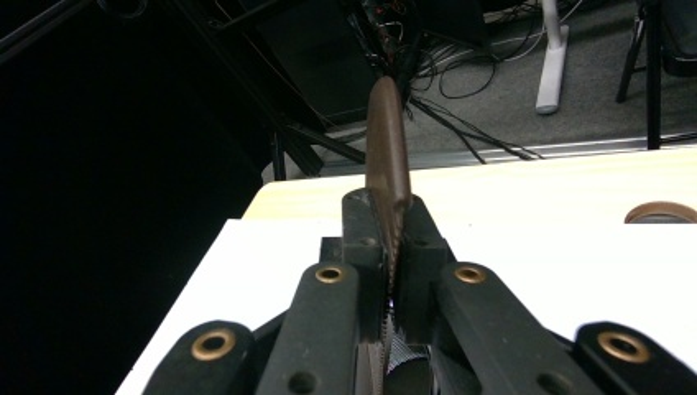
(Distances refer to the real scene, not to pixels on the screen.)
dist pixel <431, 94> to pixel <556, 206>? Reply in plain English.
Answer: The actual distance between pixel <431, 94> and pixel <556, 206> is close to 140.1 centimetres.
Tell me how far into the scene pixel <56, 267> sits, measured from the camera. Reply in plain English.
Answer: Along the camera's viewing axis, pixel <56, 267> is 96.0 centimetres out.
From the viewpoint of this shot, is pixel <165, 344> under 100 centimetres away? True or false?
Answer: true
dist pixel <165, 344> to pixel <405, 22>? Reply in plain English.
Answer: As the crow flies, pixel <165, 344> to pixel <405, 22> is 179.7 centimetres.
Is pixel <607, 83> less than 300 centimetres out from the lens? True or false?
Answer: true
Which is further into the scene, pixel <556, 206> or pixel <431, 94>? Reply in plain English.
Answer: In this photo, of pixel <556, 206> and pixel <431, 94>, the more distant one is pixel <431, 94>.
how far away is pixel <694, 254> from the camera in this shot
Reply in plain English.
Answer: Looking through the camera, pixel <694, 254> is about 24.3 centimetres away.
